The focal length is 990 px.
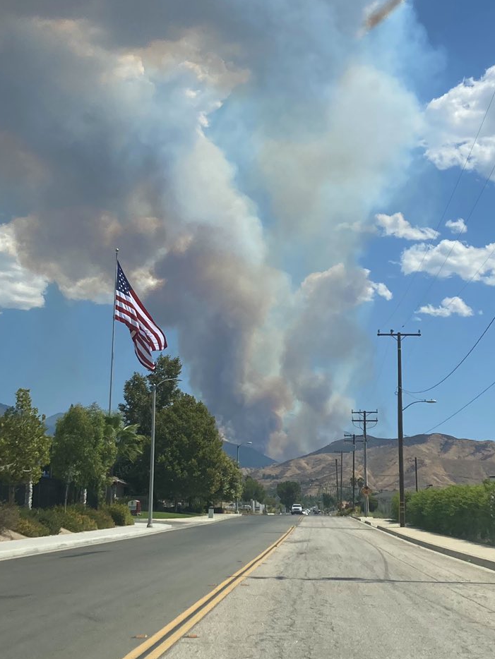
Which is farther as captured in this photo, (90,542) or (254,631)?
(90,542)

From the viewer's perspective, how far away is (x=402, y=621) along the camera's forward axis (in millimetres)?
12327

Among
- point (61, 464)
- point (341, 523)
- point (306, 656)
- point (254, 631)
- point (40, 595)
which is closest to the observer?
point (306, 656)

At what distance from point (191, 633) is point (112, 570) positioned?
10677 mm

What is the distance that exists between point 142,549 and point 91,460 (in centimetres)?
2453

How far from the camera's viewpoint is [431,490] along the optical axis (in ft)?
172

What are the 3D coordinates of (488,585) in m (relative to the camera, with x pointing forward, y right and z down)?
(17.85, 4.33, 4.59)

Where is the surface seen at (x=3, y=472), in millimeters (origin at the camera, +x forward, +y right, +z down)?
(44653, -10751, 6306)

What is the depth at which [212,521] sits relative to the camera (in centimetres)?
7188

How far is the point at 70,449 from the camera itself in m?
55.1

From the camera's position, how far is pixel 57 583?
60.2ft

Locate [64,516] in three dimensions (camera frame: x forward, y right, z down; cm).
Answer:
(4535, -817, 837)

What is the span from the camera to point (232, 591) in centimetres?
1633

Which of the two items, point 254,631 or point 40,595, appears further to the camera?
point 40,595

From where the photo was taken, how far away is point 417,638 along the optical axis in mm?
10794

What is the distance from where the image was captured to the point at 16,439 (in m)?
44.6

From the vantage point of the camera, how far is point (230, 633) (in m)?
11.3

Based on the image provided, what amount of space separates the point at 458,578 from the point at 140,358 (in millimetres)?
23851

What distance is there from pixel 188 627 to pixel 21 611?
3021 mm

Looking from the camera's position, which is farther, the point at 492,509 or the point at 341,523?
the point at 341,523

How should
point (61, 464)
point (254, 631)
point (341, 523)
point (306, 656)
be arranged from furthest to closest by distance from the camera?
point (341, 523)
point (61, 464)
point (254, 631)
point (306, 656)

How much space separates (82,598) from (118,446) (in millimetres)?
49187

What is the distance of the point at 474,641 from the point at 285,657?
2261 millimetres
